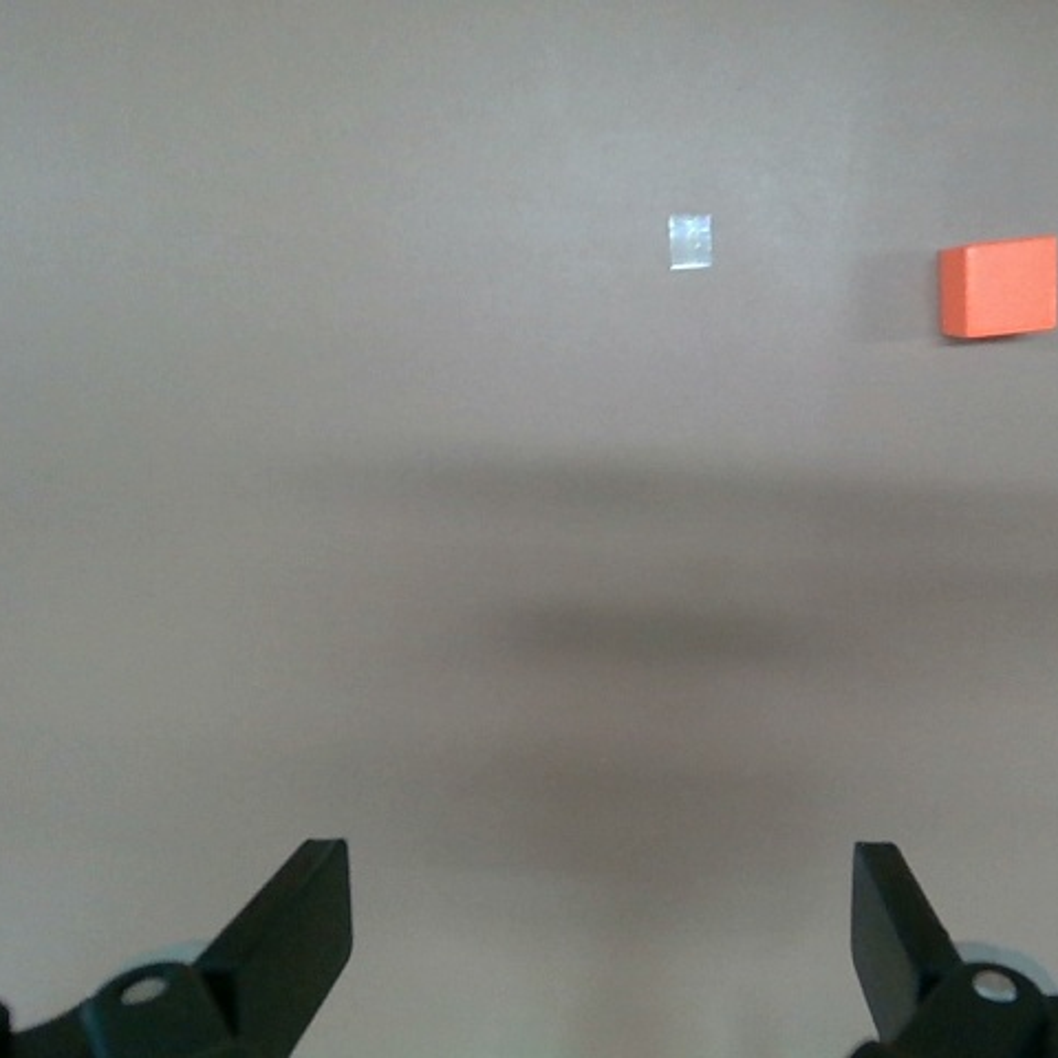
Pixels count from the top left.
The true width of the orange-red cube is 0.062 meters.
